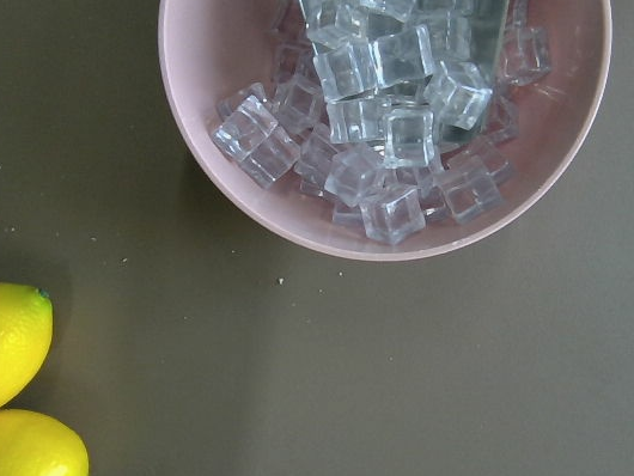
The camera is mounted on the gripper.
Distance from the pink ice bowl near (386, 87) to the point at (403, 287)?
Close to 13.7 centimetres.
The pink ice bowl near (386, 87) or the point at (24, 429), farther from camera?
The point at (24, 429).
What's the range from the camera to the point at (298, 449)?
Looks like 35.2 centimetres.
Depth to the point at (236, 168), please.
Roughly 27.8 centimetres.
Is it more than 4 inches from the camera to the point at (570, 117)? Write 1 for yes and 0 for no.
1
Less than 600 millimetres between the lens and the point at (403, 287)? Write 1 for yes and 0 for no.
1
